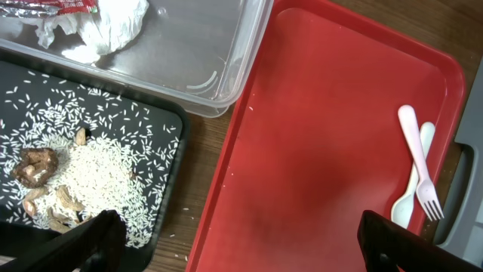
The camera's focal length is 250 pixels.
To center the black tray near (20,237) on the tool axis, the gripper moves 233mm left and 136mm down.
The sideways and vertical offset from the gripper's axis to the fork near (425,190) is 250mm right and 139mm down.
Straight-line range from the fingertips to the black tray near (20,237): 292mm.
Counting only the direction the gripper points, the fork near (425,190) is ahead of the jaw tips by 195mm.
